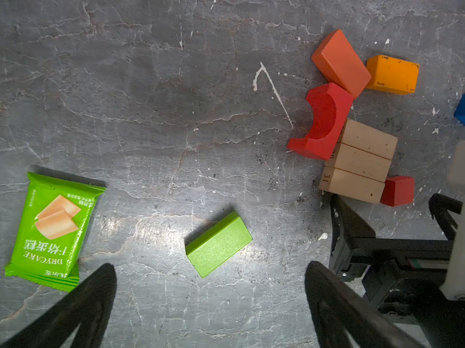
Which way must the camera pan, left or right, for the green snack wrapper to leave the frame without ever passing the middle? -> right
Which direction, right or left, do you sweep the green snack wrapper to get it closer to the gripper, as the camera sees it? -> right
